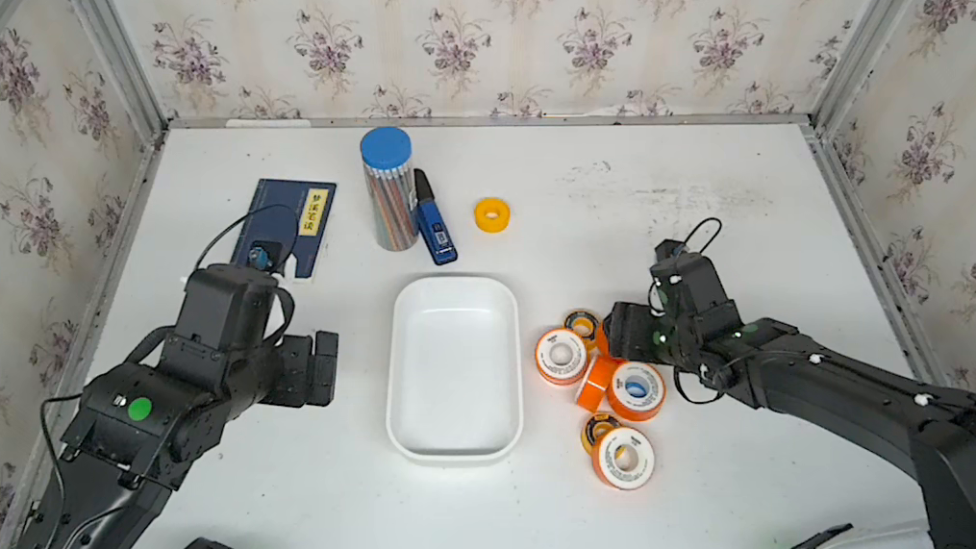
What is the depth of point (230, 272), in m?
0.555
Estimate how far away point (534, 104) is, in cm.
126.1
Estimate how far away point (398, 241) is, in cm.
104.6
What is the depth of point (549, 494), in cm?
83.7
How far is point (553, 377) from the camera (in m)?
0.908
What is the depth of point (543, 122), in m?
1.278
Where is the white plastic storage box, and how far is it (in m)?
(455, 374), 0.928 m
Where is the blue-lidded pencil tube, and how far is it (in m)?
(387, 151), 0.936 m
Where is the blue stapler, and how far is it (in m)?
(437, 238), 1.031 m
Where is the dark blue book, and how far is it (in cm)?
(309, 200), 111.3 cm
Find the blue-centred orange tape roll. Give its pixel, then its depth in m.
(637, 389), 0.911 m
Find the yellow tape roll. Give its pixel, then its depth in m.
(491, 215), 1.103 m
